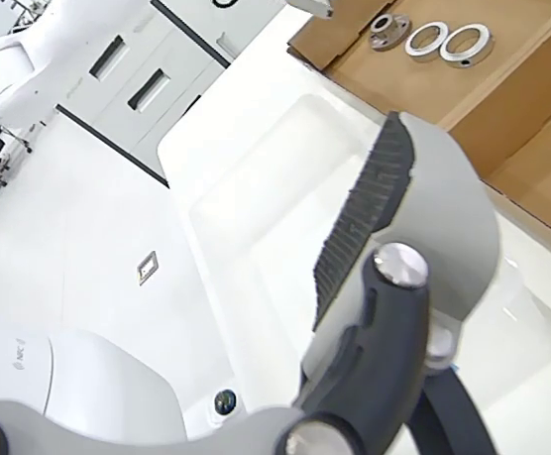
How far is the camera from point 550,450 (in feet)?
1.16

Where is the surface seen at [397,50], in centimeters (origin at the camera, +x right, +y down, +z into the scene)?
(15.2, -21.9, 61.6)

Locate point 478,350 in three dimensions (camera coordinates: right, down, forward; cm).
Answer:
(14.1, 8.7, 40.5)

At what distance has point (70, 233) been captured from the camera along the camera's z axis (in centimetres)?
292.0

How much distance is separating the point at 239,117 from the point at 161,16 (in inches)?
15.73

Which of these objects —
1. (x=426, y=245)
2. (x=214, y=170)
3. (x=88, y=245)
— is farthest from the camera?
(x=88, y=245)

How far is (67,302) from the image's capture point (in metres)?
2.49

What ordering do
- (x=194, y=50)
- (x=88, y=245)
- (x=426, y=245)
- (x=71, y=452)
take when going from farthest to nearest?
(x=88, y=245) → (x=194, y=50) → (x=426, y=245) → (x=71, y=452)

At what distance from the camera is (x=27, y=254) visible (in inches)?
125.49

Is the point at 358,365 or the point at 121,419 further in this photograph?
the point at 121,419

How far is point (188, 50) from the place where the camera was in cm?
108.3

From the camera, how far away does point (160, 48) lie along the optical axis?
105.0 centimetres

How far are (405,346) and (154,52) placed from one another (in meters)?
1.10

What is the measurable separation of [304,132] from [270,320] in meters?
0.22

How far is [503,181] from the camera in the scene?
0.45 m

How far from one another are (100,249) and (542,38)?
2.44 meters

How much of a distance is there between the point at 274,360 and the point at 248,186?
0.653 ft

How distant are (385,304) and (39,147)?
15.972 ft

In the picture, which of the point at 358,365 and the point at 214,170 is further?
the point at 214,170

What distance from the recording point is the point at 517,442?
1.197ft

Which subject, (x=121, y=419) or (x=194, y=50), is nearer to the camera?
(x=121, y=419)

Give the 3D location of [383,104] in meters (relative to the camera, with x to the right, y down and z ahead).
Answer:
(0.122, -0.142, 0.584)

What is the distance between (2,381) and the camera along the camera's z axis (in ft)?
1.41
